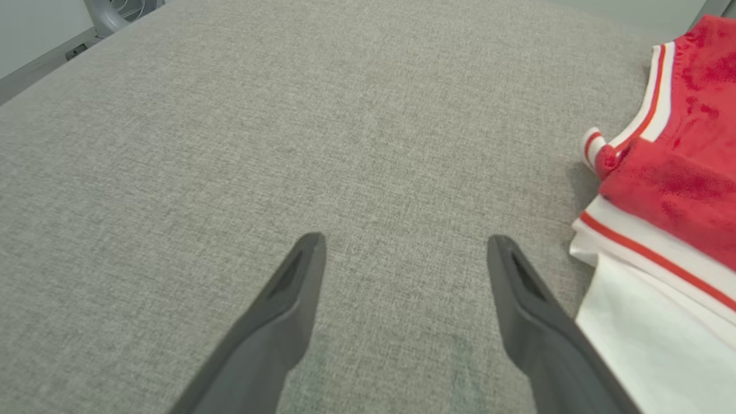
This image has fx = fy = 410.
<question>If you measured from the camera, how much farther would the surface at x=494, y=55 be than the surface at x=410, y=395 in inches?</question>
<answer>5.2</answer>
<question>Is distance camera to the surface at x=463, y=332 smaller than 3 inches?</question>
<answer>nope</answer>
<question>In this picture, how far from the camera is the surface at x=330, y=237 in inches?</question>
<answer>6.3</answer>
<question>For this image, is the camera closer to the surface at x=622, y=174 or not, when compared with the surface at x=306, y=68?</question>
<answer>yep</answer>
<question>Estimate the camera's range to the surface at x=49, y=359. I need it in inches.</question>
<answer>5.0</answer>
